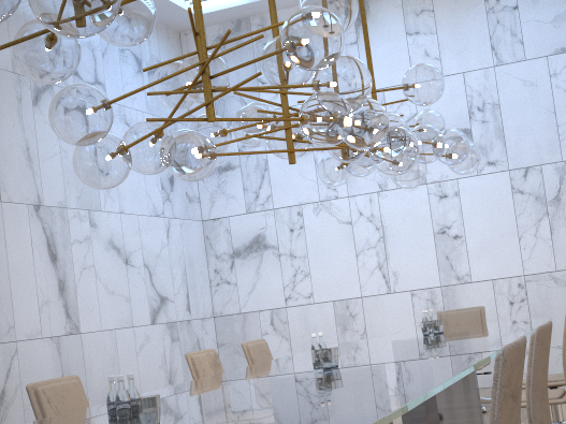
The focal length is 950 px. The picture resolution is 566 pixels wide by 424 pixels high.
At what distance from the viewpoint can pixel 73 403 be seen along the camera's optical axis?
5504mm

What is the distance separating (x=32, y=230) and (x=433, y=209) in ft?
15.4

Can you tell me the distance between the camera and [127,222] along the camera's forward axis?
10.7 m

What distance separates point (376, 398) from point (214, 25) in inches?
380

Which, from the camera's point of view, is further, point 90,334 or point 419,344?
point 90,334

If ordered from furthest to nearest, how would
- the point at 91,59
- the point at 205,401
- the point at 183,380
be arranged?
1. the point at 183,380
2. the point at 91,59
3. the point at 205,401

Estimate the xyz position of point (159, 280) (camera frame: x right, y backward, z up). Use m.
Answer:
(-1.42, -11.16, -0.80)

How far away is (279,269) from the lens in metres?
12.0

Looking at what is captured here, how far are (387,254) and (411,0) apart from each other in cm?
311

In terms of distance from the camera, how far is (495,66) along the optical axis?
1117 cm

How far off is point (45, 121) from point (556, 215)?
568cm

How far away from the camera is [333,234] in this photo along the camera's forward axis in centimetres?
1179

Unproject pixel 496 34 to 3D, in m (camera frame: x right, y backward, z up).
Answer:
(2.53, -11.17, 2.10)

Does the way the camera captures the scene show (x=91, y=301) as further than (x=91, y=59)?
No

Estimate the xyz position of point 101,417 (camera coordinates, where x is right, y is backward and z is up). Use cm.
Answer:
(-82, -438, -93)

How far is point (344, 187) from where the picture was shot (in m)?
11.8

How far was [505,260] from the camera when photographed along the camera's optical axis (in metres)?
11.0

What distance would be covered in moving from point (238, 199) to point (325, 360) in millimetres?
6942

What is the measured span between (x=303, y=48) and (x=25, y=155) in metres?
5.62

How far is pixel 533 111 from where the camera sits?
10970 millimetres

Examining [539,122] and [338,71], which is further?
[539,122]

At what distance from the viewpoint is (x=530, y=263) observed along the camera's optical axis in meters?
10.9

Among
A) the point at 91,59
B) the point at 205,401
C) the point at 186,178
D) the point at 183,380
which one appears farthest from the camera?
the point at 183,380
